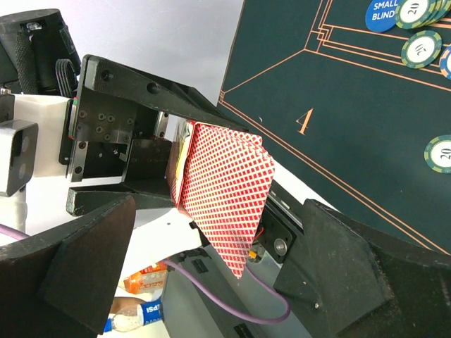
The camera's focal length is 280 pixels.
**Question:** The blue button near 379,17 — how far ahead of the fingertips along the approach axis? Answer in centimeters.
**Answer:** 27.8

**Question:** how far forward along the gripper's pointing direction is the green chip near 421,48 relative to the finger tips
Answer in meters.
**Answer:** 0.214

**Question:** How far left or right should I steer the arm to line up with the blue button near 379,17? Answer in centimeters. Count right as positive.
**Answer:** 19.5

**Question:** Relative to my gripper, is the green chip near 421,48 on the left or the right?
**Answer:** right

